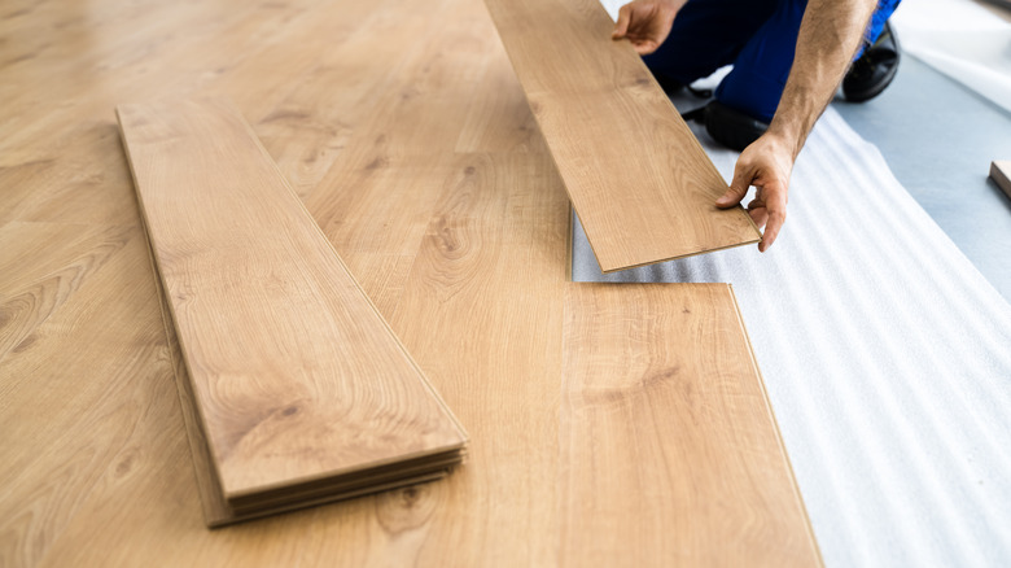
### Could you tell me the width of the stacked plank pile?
About 25 cm.

